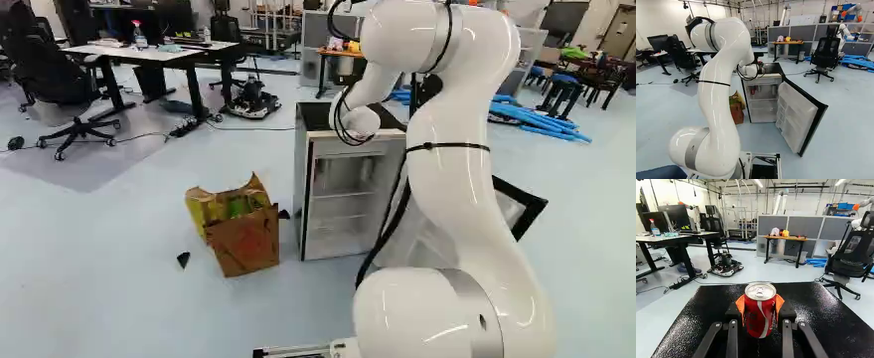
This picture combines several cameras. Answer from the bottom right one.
- the silver lid @ 760,292 width: 2 inches
